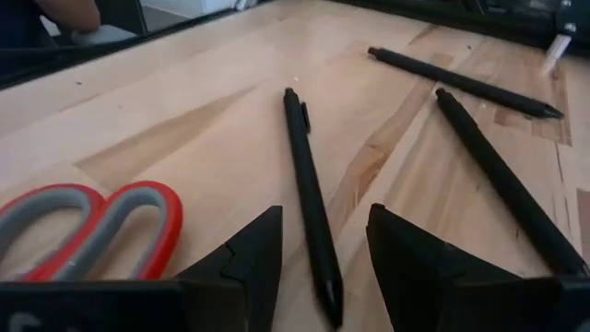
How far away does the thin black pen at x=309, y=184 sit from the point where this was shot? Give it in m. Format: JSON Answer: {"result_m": 0.136}
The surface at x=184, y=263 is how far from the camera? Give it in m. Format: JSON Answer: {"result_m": 0.110}
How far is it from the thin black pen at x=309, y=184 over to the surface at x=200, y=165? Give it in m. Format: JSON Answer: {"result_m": 0.056}
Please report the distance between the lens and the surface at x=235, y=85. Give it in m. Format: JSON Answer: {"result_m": 0.210}
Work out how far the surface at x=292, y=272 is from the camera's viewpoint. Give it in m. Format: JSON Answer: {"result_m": 0.110}
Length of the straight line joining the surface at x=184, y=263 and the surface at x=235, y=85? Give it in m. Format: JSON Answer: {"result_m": 0.137}
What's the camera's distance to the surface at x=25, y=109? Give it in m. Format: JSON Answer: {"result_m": 0.176}
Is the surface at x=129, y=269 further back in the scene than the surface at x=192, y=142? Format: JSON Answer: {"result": false}
